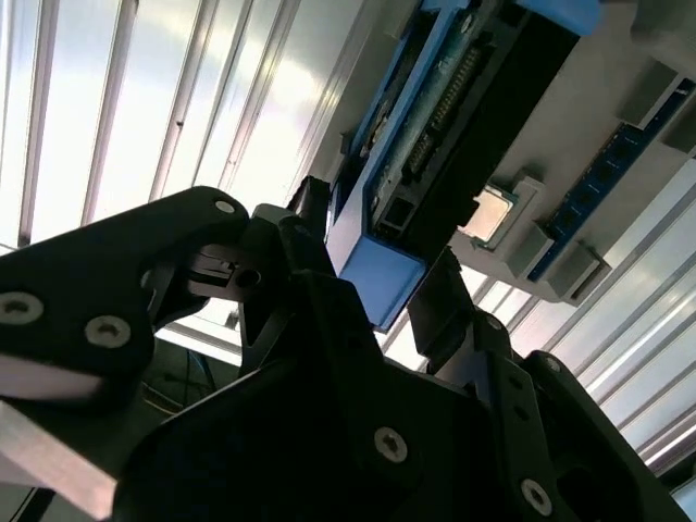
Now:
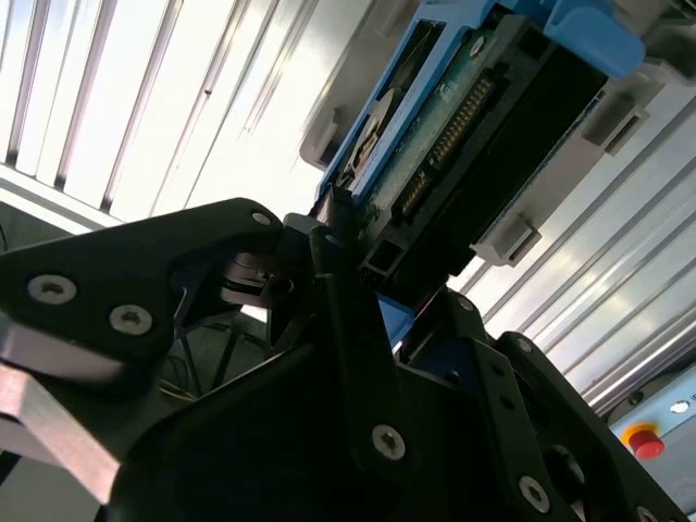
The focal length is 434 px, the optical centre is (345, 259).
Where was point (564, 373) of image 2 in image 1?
[637, 413]
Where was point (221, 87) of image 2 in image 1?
[194, 117]
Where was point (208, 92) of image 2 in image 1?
[180, 124]
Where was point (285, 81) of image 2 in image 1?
[271, 101]
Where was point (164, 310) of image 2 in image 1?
on the gripper
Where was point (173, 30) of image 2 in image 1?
[129, 53]
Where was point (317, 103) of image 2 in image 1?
[313, 125]
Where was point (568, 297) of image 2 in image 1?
[638, 328]
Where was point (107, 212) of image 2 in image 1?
hidden
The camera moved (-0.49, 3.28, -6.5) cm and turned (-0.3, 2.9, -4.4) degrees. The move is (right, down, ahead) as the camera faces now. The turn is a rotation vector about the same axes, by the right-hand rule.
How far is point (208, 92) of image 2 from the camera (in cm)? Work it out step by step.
Same point in image 1: (180, 124)
Lens distortion: small
Without the rotation = (180, 124) rotated by (0.3, -2.9, 4.4) degrees = (165, 105)
Shift in x = 165 - 208 = -43 px
Pixels from centre = 165 - 345 = -180 px
Depth = (focal length * move right - pixels from centre * move ahead) / shift = (434 * (-0.49) - (-180) * (-6.5)) / (-43) = (-212.66 - 1170) / (-43) = -1382.66 / (-43) = 32.2 cm
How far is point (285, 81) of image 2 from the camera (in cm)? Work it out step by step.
Same point in image 1: (271, 101)
Lens distortion: small
Without the rotation = (271, 101) rotated by (0.3, -2.9, 4.4) degrees = (261, 91)
Shift in x = 261 - 285 = -24 px
Pixels from centre = 261 - 345 = -84 px
Depth = (focal length * move right - pixels from centre * move ahead) / shift = (434 * (-0.49) - (-84) * (-6.5)) / (-24) = (-212.66 - 546) / (-24) = -758.66 / (-24) = 31.6 cm
